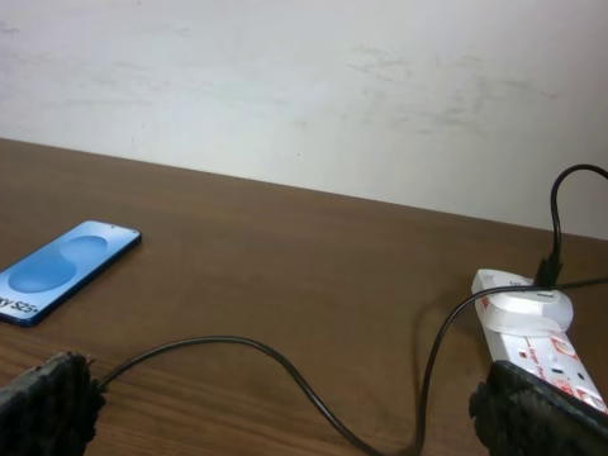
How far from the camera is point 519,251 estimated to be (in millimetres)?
541

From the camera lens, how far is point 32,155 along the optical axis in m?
0.630

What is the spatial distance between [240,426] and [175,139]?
47.9cm

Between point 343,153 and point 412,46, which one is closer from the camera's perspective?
point 412,46

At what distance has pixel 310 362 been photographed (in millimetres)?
329

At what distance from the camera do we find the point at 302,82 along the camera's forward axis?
568 millimetres

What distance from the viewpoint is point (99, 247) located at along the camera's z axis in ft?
1.369

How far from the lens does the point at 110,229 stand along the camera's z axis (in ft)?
1.474

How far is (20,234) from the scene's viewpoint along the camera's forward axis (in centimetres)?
43.4

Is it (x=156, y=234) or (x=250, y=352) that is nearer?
(x=250, y=352)

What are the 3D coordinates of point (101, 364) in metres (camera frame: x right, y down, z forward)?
(-0.151, 0.102, 0.301)

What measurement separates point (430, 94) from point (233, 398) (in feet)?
1.478

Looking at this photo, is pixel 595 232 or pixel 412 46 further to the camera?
pixel 595 232

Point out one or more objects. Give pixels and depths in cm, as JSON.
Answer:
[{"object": "socket", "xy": [541, 345], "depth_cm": 34.2}, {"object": "charger", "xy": [283, 361], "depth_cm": 32.3}]

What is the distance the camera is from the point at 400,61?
21.10 inches

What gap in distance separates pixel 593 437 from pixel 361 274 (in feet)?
1.277

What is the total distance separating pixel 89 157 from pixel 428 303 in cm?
55.7

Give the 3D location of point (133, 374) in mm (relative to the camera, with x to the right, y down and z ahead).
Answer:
(-125, 107, 296)
